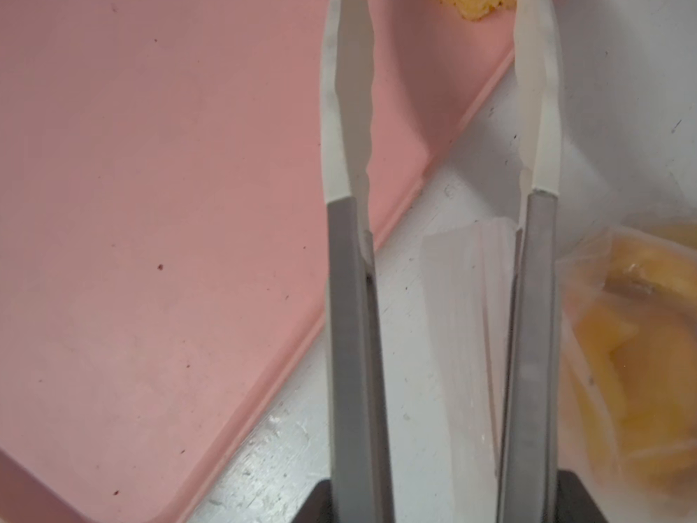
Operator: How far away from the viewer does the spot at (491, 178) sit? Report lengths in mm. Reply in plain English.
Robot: The depth is 172 millimeters.
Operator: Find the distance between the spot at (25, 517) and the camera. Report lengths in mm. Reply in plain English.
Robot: It's roughly 190 millimeters from the lens.
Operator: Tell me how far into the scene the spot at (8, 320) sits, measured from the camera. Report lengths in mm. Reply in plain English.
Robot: 194 millimeters, roughly.
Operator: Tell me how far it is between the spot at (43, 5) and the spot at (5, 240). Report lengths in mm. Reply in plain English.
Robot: About 84 millimeters apart.
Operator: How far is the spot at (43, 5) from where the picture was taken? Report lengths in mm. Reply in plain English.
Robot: The depth is 189 millimeters.
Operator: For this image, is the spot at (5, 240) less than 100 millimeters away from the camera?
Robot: No.
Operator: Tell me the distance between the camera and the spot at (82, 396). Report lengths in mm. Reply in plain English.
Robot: Close to 192 millimeters.
